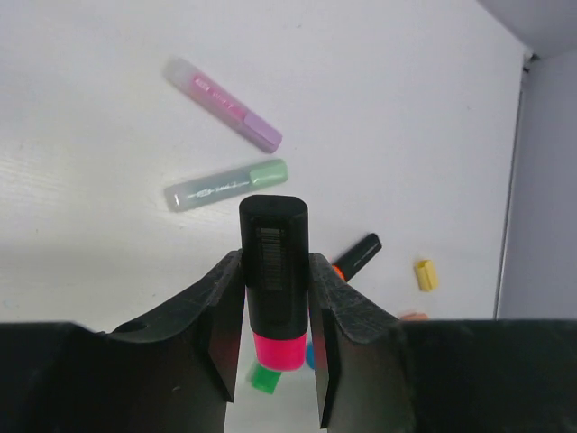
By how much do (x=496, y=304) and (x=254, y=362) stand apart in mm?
454

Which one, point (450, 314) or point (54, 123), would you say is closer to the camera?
point (54, 123)

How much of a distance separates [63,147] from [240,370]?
0.248m

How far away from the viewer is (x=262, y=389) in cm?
34.0

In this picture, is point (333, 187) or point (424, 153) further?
point (424, 153)

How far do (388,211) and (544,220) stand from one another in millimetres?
357

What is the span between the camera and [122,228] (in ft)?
0.938

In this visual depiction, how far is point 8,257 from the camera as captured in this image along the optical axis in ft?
0.810

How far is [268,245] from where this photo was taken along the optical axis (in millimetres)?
126

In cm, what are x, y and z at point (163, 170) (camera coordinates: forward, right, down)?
(30.2, -10.9, -4.3)

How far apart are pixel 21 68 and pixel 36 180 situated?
0.263 feet

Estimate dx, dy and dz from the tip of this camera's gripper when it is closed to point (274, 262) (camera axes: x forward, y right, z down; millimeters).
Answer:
(-20, 0, -1)

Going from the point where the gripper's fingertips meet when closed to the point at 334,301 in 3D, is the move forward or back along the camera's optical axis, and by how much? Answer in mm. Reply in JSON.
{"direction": "back", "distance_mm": 58}

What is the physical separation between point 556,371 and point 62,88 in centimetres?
32.2

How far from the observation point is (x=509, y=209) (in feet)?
2.040

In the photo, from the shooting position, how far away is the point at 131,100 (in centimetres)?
28.7

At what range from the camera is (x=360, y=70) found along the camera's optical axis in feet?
1.368

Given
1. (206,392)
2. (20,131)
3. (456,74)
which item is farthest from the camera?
(456,74)

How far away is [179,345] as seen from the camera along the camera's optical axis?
69mm

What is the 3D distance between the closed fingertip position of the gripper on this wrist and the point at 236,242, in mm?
195

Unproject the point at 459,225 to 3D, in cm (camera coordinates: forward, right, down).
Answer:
(52.7, 25.3, 0.5)

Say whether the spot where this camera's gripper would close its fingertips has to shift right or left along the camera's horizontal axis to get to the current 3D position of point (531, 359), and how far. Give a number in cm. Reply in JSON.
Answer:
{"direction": "right", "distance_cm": 2.8}

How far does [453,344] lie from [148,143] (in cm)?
30.5

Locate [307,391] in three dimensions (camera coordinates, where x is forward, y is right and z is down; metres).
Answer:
(0.386, 0.018, 0.187)

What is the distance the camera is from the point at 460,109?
523 mm

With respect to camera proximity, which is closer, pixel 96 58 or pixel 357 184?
pixel 96 58

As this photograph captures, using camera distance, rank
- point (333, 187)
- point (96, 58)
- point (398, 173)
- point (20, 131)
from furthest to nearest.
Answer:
point (398, 173), point (333, 187), point (96, 58), point (20, 131)
